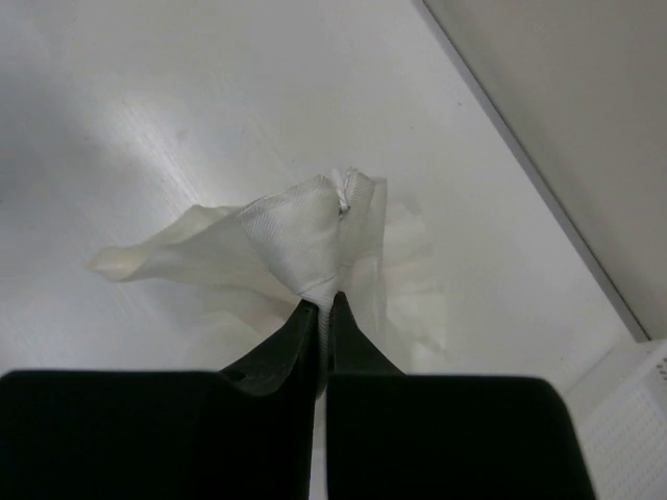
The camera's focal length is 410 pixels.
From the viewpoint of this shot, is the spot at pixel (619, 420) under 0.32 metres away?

Nope

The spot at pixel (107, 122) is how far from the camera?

0.44 metres

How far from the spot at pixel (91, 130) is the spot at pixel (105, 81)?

0.06 metres

